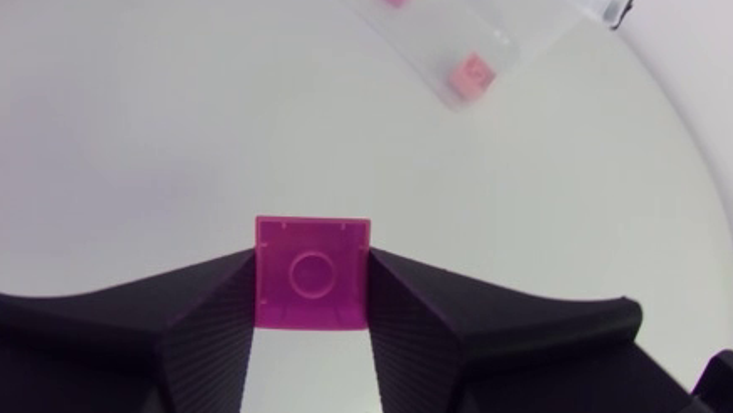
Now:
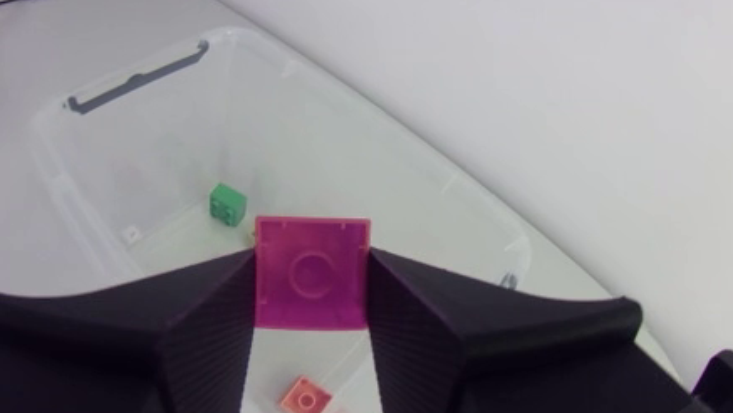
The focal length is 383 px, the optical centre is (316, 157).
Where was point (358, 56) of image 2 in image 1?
out of view
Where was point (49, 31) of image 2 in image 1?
out of view
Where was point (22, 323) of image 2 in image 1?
on the gripper
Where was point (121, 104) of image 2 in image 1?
out of view
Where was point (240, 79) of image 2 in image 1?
out of view
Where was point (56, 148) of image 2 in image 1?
out of view
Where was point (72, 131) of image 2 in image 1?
out of view
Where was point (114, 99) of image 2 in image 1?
out of view
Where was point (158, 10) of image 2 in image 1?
out of view
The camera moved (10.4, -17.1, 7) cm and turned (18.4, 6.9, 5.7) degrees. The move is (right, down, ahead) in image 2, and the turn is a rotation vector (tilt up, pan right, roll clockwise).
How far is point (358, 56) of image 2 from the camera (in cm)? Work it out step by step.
In image 1: out of view, so can't triangulate
Depth: about 55.1 cm
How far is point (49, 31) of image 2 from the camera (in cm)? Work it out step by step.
In image 1: out of view, so can't triangulate
Depth: about 54.3 cm
